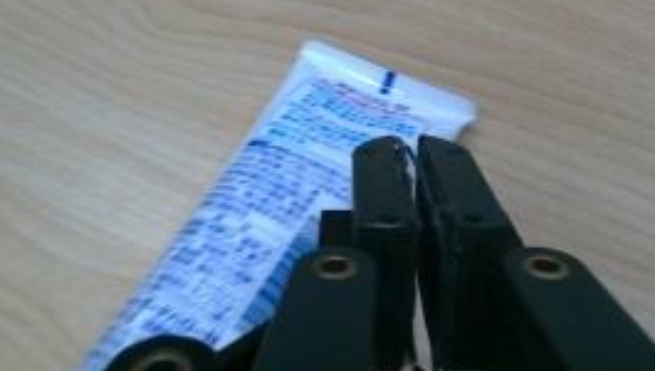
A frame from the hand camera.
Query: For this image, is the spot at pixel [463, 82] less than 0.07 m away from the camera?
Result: No.
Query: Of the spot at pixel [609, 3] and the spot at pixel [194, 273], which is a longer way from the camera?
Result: The spot at pixel [609, 3].
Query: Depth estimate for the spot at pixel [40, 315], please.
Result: 0.152 m.
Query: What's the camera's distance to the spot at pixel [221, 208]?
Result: 0.131 m.
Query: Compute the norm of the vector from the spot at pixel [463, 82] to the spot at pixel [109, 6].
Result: 0.137 m.
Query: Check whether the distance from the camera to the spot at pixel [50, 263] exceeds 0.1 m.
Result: Yes.
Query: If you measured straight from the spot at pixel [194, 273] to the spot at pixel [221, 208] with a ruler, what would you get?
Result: 0.018 m.
